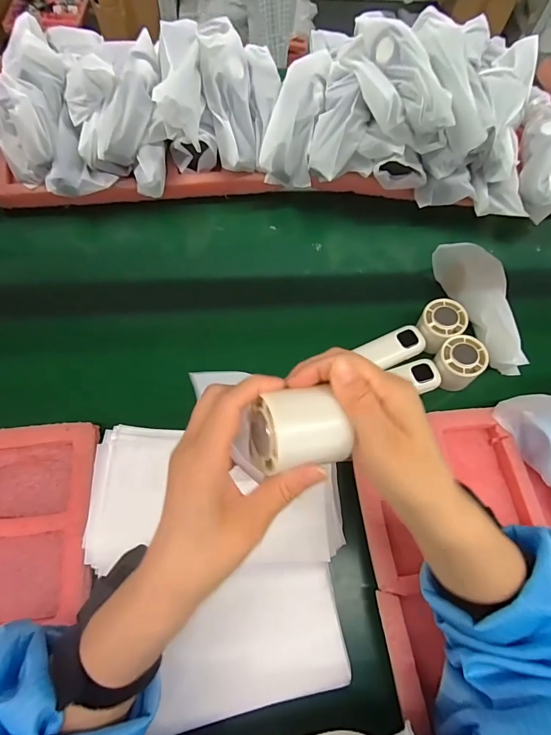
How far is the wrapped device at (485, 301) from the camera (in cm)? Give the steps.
Endpoints: (438, 246), (519, 374)
Real size ≈ 20.4 cm
Size in the image = √((519 - 438)² + (374 - 246)²) = 151 px
Focal length ≈ 390 px
Distance = focal length · real size / size in the image = 390 · 20.4 / 151 = 52.7 cm
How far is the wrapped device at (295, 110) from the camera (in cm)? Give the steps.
Endpoints: (309, 53), (286, 188)
Real size ≈ 20.7 cm
Size in the image = √((309 - 286)² + (188 - 53)²) = 137 px
Distance = focal length · real size / size in the image = 390 · 20.7 / 137 = 58.9 cm
